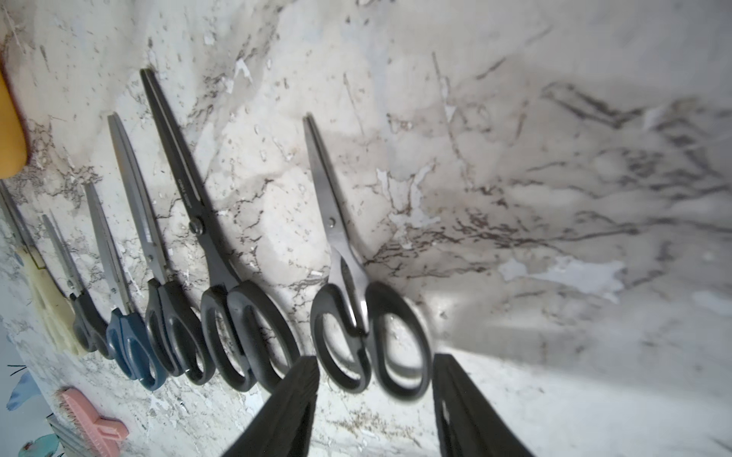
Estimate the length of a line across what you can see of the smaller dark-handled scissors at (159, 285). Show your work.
Physical size: about 15.5 cm
Edge pixels: (112, 144), (192, 382)
Size in pixels = sqrt((192 - 112)^2 + (382 - 144)^2) = 251 px
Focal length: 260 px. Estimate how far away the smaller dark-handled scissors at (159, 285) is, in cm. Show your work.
Distance = focal length * physical size / size in pixels = 260 * 15.5 / 251 = 16.1 cm
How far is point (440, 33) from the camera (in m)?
0.075
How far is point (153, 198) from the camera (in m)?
0.158
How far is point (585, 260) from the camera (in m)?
0.077
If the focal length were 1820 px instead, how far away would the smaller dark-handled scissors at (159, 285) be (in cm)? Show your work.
Distance = focal length * physical size / size in pixels = 1820 * 15.5 / 251 = 112.4 cm
